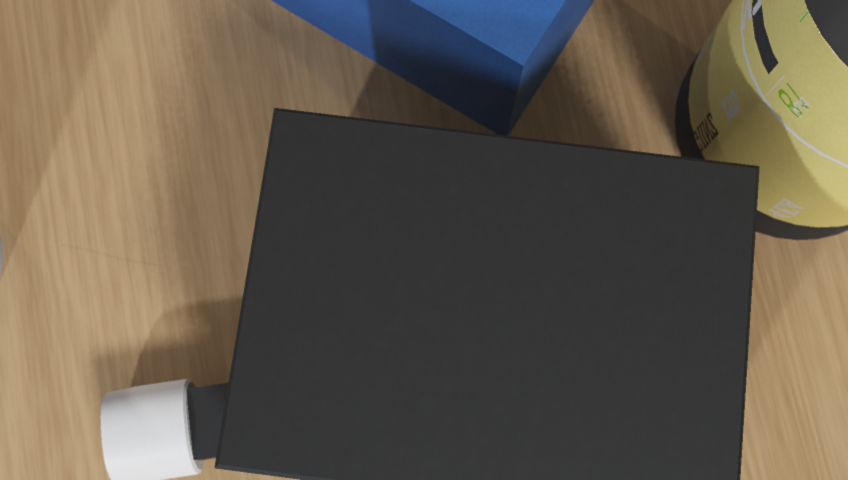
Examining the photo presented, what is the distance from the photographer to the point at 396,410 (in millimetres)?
185

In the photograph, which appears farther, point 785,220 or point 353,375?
point 785,220

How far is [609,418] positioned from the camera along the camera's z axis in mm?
185

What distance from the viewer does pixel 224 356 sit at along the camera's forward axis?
254mm

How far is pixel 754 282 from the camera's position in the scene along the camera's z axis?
0.845ft

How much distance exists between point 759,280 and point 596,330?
3.42 inches

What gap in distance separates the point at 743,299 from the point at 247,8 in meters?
0.152

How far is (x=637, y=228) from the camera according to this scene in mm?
192

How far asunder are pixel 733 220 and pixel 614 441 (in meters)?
0.047

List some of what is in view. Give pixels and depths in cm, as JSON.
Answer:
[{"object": "plug", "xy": [161, 429], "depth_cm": 23.2}]

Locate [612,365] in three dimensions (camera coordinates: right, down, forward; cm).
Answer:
(3.4, 2.3, 18.7)

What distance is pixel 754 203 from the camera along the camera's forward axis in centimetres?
19.3

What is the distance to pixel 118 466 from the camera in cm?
23.2

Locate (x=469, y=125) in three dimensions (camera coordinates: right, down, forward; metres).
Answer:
(0.012, -0.029, 0.267)

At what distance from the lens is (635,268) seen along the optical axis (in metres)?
0.191

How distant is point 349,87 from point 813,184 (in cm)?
11.6

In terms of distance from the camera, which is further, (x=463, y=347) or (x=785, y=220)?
(x=785, y=220)

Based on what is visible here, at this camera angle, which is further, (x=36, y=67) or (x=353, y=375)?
(x=36, y=67)
